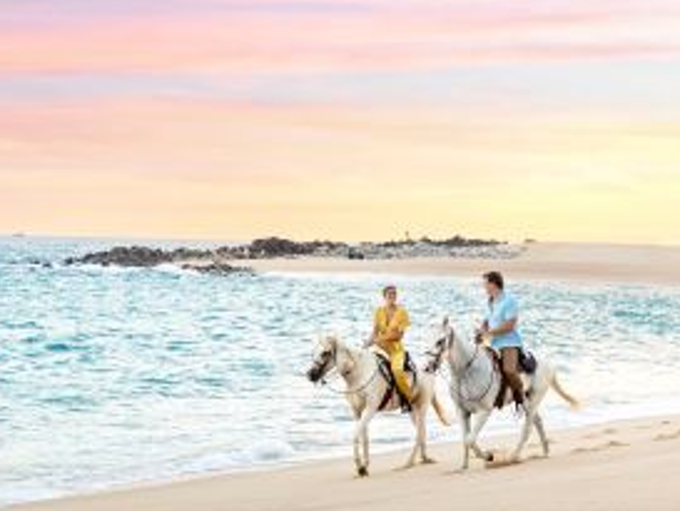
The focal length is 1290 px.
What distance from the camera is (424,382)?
17501 millimetres

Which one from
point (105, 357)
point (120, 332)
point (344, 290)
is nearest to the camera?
point (105, 357)

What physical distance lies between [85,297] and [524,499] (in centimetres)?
5413

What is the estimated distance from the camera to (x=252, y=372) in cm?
2941

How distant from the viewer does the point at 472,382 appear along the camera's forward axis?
1657 cm

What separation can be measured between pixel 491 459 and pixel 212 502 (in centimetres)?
427

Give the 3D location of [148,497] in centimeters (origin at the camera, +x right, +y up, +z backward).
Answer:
(-210, -265, -1408)

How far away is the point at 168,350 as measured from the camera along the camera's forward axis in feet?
113

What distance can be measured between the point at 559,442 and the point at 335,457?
3181 mm

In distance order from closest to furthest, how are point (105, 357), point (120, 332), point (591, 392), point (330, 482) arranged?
point (330, 482)
point (591, 392)
point (105, 357)
point (120, 332)

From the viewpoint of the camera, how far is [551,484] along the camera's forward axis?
38.2ft

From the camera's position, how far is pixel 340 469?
54.3 ft

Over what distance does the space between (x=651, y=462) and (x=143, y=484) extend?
612 centimetres

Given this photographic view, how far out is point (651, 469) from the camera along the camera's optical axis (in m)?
11.9

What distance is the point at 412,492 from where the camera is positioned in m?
13.3

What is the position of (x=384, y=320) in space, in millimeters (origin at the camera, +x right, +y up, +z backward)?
(605, -885, -17686)

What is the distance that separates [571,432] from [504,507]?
34.1ft

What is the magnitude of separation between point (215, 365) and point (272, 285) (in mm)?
47003

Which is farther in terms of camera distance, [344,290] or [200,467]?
[344,290]

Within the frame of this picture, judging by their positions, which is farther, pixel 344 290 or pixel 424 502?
pixel 344 290

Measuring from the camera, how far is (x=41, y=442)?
19338mm

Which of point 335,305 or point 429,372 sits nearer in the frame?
point 429,372

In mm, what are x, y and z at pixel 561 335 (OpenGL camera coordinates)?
(6891, -2488, -40734)
